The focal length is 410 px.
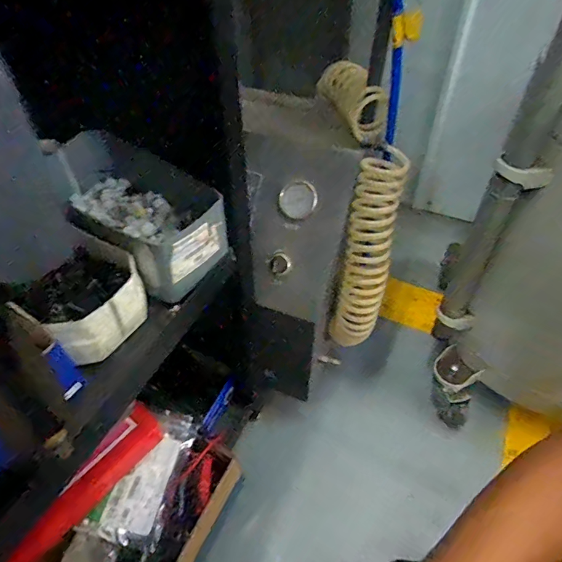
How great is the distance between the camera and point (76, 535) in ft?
1.803

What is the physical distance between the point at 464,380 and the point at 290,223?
0.476 meters

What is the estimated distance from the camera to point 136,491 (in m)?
0.599

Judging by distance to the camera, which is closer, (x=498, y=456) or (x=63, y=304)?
(x=63, y=304)

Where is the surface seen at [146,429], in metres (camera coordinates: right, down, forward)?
(-0.203, 0.224, 0.631)

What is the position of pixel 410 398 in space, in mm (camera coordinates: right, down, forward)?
(258, 234, 828)

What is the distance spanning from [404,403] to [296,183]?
501 mm

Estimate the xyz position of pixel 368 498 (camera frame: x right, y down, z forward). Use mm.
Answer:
(155, 386, 740)

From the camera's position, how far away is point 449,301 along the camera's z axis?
2.473 feet

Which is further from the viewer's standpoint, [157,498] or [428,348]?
[428,348]

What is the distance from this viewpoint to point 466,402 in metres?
0.803

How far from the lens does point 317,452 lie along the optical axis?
29.83 inches

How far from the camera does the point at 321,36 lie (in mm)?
558

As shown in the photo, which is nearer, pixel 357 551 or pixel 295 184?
pixel 295 184

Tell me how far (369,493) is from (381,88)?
26.23 inches

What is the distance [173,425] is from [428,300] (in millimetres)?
719

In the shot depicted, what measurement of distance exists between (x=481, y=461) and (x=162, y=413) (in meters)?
0.593

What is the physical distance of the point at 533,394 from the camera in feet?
2.501

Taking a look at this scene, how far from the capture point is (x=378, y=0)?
0.460 metres

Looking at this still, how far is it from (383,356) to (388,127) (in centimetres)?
46.6

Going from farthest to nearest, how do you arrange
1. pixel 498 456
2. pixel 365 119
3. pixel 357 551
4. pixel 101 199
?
pixel 498 456 → pixel 357 551 → pixel 365 119 → pixel 101 199

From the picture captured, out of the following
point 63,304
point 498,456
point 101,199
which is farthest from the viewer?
point 498,456

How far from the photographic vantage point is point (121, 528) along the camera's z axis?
570 mm
